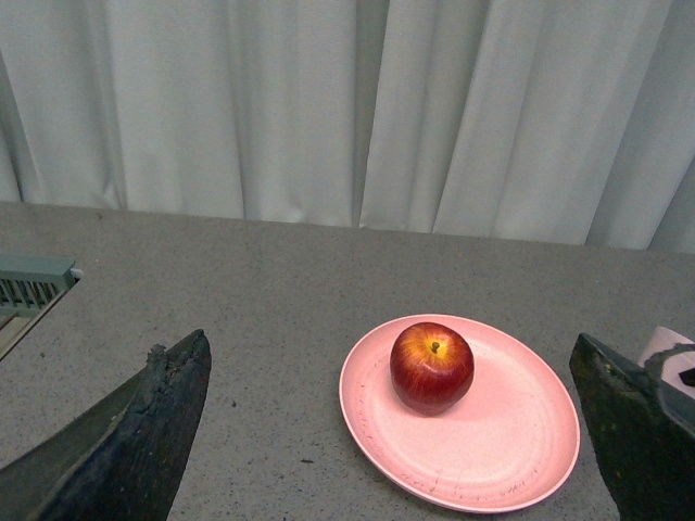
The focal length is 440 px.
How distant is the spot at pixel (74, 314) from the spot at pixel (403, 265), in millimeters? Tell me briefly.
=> distance from the spot at pixel (403, 265) to the spot at pixel (74, 314) is roughly 440 millimeters
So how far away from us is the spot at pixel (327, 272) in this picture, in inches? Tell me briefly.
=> The spot at pixel (327, 272) appears at a camera distance of 24.6 inches.
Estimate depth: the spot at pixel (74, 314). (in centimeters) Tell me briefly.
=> The spot at pixel (74, 314) is at a depth of 52.4 centimeters.
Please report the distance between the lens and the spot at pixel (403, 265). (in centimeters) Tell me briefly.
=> The distance from the camera to the spot at pixel (403, 265) is 65.2 centimeters.
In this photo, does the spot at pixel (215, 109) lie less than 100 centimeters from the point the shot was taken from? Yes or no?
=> Yes.
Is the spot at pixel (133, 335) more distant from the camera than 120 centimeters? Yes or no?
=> No.
